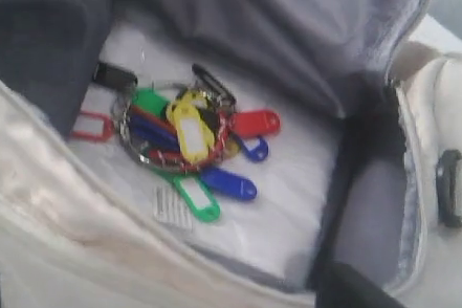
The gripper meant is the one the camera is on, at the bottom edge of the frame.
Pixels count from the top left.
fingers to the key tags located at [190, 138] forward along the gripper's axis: 0.277 m.
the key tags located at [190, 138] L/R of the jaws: Right.
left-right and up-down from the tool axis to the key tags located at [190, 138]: 0.025 m right, 0.053 m down.
